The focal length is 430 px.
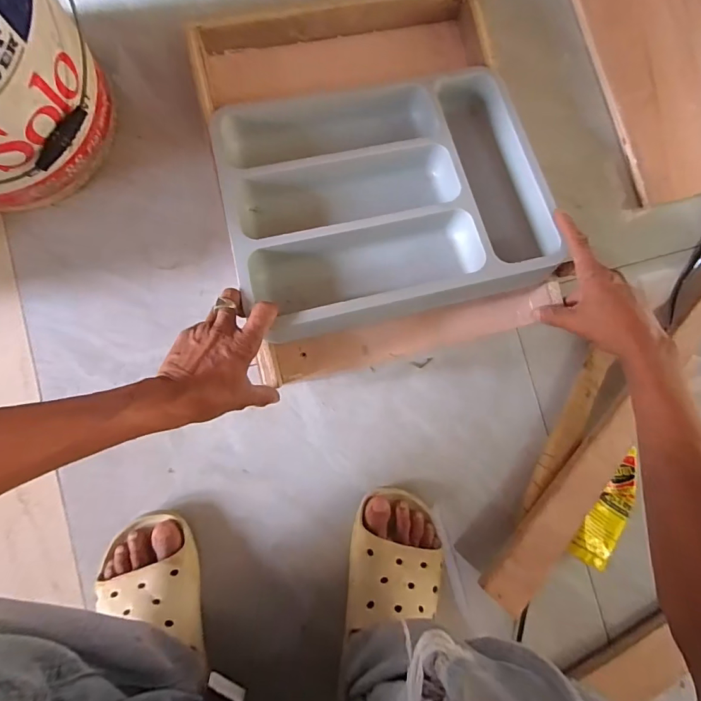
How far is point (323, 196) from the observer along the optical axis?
0.497 metres

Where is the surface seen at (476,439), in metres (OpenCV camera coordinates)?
(0.168, 0.114, 0.568)

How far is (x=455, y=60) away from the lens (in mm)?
562

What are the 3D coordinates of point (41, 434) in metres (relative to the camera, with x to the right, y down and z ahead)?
(-0.201, 0.053, 0.293)

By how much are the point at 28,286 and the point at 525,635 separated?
0.753 m

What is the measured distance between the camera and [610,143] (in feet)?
1.899

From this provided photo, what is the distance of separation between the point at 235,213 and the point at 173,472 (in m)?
0.319

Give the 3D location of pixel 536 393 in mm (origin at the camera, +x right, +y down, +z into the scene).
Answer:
(251, 56, 570)

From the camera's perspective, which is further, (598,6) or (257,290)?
(598,6)

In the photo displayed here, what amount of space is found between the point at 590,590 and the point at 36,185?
2.762 ft

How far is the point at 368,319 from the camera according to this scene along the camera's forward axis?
536 mm

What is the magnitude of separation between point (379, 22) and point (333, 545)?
68.6cm

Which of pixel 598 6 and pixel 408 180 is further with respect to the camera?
pixel 598 6

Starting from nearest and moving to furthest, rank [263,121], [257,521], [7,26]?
[7,26] → [263,121] → [257,521]

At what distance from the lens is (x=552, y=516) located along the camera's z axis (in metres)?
0.522

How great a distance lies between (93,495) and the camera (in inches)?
20.46

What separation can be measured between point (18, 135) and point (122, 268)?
16.9cm

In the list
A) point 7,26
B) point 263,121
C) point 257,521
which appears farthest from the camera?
point 257,521

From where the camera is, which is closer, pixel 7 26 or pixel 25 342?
pixel 7 26

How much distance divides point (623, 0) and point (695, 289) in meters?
0.450

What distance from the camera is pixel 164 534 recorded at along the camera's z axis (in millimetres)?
514

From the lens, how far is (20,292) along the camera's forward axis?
1.741ft

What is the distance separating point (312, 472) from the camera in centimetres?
55.2
